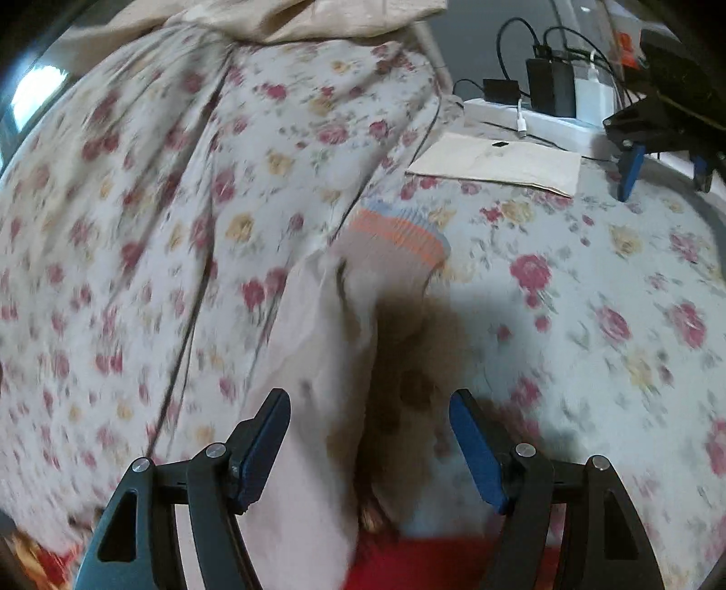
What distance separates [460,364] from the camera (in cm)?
13.4

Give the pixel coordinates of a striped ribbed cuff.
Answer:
(399, 232)

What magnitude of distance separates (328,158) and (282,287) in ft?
0.430

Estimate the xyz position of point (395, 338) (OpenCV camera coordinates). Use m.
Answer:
(0.017, 0.010, 0.159)

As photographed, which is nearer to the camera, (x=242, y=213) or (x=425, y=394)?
(x=425, y=394)

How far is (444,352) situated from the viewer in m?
0.143

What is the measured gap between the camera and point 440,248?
6.87 inches

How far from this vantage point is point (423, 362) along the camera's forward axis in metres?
0.147

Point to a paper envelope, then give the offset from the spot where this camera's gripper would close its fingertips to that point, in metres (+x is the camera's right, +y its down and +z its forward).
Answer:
[495, 164], offset (0.114, -0.175, 0.070)

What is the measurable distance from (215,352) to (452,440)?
0.199m

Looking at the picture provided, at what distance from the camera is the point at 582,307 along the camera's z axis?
0.364 ft

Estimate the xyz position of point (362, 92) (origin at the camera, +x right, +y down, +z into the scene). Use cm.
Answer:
(-0.3, -25.1, 23.2)

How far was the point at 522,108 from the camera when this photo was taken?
0.688 feet

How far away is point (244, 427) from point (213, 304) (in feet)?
0.534

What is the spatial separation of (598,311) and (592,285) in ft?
0.054

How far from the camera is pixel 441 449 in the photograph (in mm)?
121

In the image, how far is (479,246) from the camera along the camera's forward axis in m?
0.162

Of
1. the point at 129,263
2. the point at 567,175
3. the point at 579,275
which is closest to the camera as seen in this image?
the point at 579,275

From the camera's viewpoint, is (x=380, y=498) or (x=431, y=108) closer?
(x=380, y=498)
